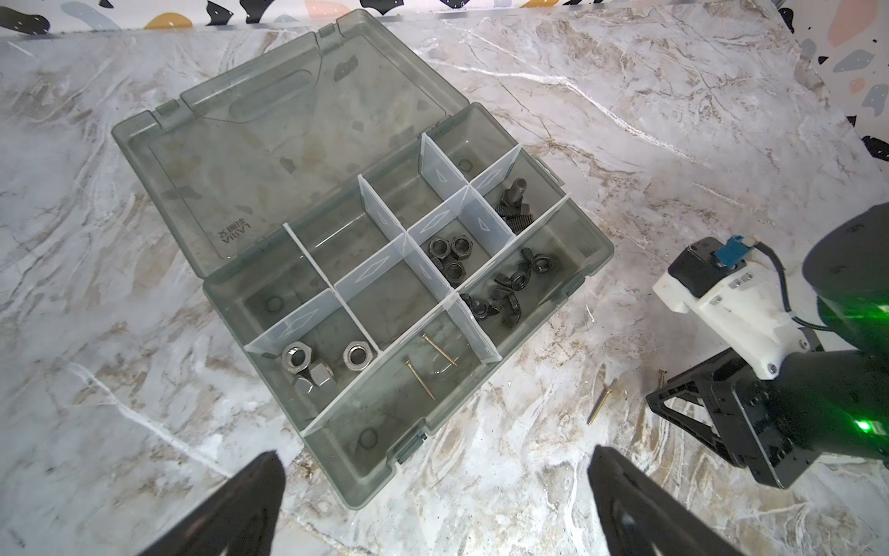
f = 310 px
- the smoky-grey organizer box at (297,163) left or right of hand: left
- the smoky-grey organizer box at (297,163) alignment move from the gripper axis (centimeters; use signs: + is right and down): (-14, -5)
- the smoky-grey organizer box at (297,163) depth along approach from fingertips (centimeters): 29
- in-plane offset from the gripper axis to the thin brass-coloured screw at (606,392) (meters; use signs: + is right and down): (+0.16, +0.13)
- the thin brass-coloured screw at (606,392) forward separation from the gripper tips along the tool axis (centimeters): 16
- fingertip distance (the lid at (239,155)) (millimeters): 359
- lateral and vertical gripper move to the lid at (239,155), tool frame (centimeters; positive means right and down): (-20, -6)
